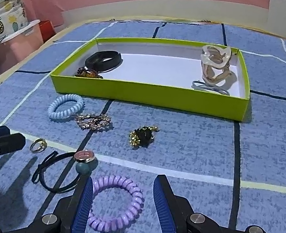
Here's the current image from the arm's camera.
Could you work out the distance between the lime-green tray near 149,94 and the pink bin near 19,46 in mm?
Answer:
1398
What's the depth of the pink bin near 19,46 in this frame in mm?
Answer:
1192
What is the direct line distance between the spot at pixel 218,13 and the spot at pixel 65,21 in mm?
Answer:
1335
